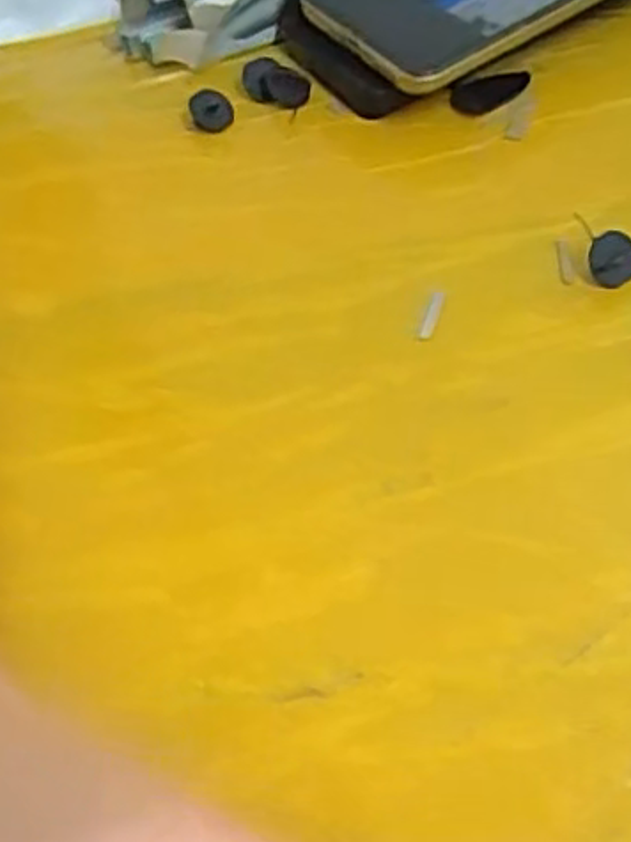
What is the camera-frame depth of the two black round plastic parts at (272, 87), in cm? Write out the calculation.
Opposite edges: (241, 74), (311, 92)
Real span across the line of sight: about 2.9 cm
Span in the image = sqrt((311 - 241)^2 + (92 - 74)^2) = 72 px
Focal length: about 1010 px
Depth = focal length * real span / span in the image = 1010 * 2.9 / 72 = 40.7 cm
